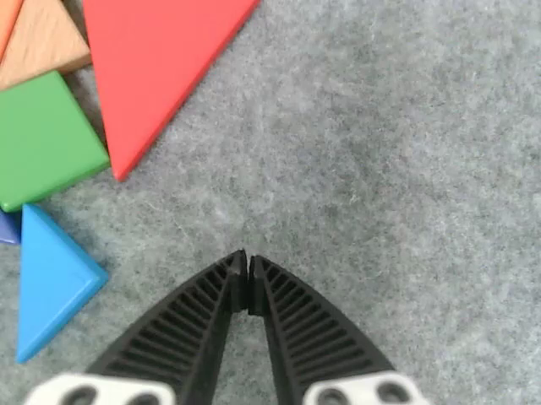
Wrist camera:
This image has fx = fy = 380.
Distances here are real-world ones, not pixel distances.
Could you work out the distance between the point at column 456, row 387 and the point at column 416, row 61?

I get 134 mm.

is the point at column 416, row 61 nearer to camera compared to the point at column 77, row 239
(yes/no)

No.

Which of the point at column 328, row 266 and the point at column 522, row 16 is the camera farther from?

The point at column 522, row 16, it's more distant.

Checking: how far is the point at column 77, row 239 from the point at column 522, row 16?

I get 213 mm.

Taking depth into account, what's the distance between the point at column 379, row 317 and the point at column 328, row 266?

Just about 28 mm.

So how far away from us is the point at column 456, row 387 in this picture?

Estimated at 149 mm.

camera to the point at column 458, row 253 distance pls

The depth is 156 mm.

